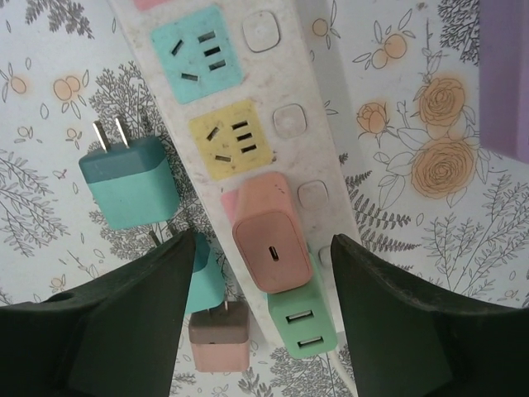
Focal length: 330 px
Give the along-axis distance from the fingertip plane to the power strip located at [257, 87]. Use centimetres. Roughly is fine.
6 cm
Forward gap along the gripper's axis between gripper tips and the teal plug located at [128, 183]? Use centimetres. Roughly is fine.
4 cm
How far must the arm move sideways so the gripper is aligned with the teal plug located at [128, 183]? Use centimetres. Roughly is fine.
left by 7 cm
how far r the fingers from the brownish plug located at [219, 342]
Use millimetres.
113 mm
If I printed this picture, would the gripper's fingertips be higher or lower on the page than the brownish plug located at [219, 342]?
higher
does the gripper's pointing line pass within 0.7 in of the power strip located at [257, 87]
nope
